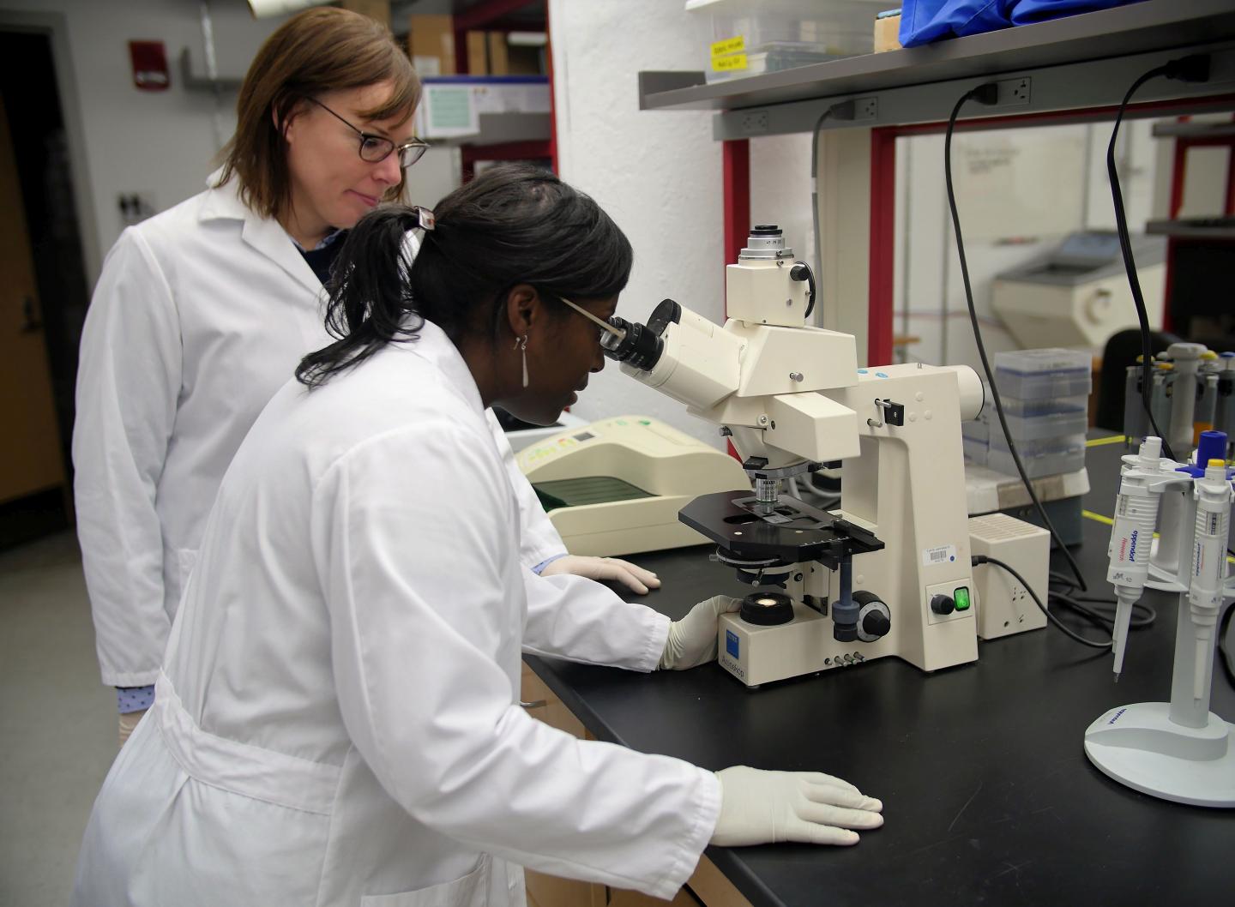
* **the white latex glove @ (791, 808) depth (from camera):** 1.357m.
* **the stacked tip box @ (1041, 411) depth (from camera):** 1.953m.
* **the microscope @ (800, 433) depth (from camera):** 1.539m.
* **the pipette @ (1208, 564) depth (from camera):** 1.381m.
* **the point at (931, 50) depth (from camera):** 1.615m.
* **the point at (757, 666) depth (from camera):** 1.613m.
